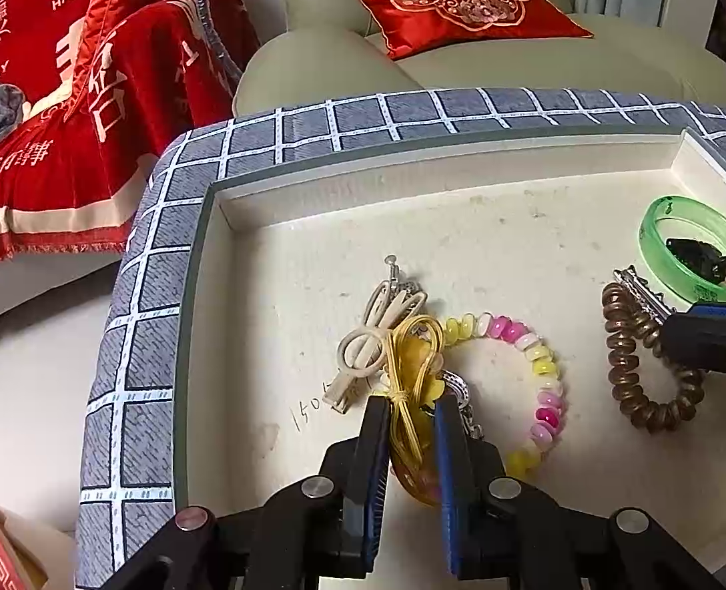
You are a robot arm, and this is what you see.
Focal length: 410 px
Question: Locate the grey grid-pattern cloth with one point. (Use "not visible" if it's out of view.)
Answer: (410, 113)

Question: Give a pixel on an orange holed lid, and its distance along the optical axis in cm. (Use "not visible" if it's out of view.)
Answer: not visible

